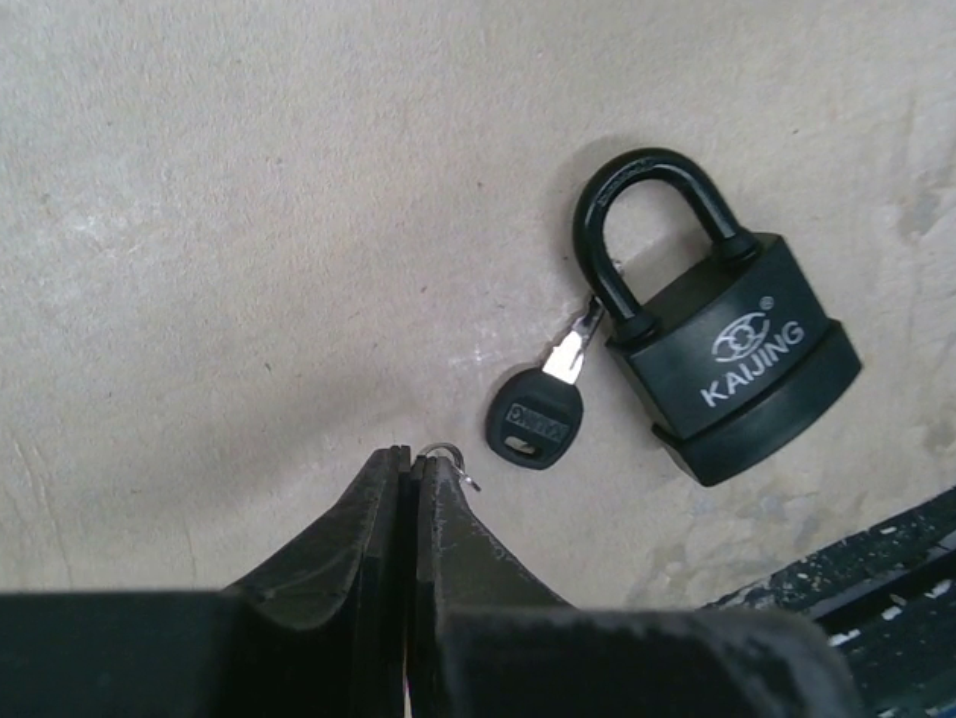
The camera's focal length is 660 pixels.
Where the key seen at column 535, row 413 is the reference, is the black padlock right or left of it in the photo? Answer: right
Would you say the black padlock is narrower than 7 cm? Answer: yes
